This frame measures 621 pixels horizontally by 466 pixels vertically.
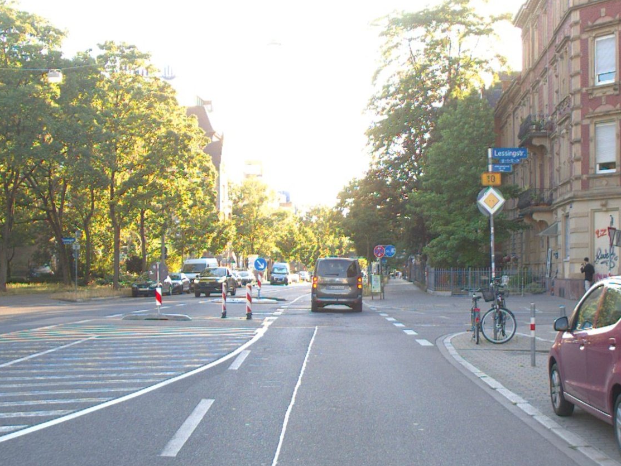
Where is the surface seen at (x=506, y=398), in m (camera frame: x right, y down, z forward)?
(2.34, 1.88, 10.63)

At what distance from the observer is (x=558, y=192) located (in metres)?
42.7

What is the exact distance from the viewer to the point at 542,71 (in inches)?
1856

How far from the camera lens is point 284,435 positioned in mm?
8200

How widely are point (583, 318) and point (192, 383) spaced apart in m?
5.08

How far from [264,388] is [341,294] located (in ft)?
67.4

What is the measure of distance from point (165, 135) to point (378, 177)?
1868 centimetres

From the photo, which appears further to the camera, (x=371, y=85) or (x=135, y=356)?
(x=371, y=85)

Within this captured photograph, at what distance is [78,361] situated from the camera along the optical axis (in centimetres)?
1422

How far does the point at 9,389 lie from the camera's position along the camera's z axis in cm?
1085

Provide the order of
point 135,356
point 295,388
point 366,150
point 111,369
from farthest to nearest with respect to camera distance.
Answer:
point 366,150 > point 135,356 > point 111,369 > point 295,388

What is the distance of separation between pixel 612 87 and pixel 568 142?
143 inches

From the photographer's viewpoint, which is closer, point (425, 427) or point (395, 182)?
point (425, 427)

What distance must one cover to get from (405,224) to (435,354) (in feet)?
147

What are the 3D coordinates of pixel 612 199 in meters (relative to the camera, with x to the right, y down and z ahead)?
(12.72, -1.34, 37.52)

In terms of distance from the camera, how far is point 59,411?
367 inches

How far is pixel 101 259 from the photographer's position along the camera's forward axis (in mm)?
69028

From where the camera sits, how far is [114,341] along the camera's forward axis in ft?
59.3

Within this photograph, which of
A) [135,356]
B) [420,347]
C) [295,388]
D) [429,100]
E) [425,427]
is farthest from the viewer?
[429,100]

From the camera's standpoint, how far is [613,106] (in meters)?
37.6

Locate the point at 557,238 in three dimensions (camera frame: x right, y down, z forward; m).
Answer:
(12.29, 0.25, 44.38)

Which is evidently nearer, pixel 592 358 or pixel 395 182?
pixel 592 358

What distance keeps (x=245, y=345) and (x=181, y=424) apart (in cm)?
860
